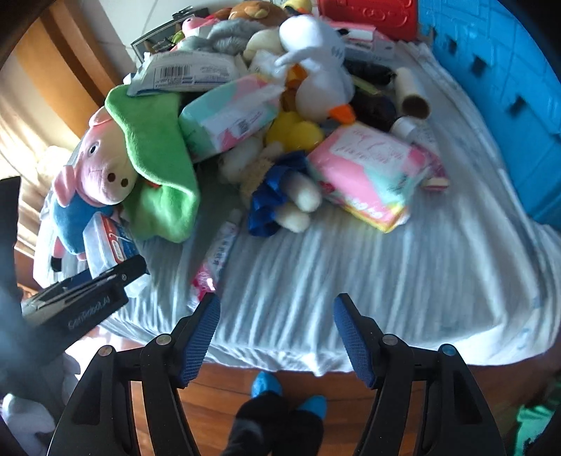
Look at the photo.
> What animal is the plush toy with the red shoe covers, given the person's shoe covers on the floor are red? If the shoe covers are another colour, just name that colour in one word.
Blue
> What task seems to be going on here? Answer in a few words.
Picking up or sorting assorted items
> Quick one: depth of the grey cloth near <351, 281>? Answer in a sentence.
The picture puts the grey cloth near <351, 281> at a depth of 16 cm.
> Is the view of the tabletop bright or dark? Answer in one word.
Bright
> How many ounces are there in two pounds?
There are 32 ounces in two pounds.
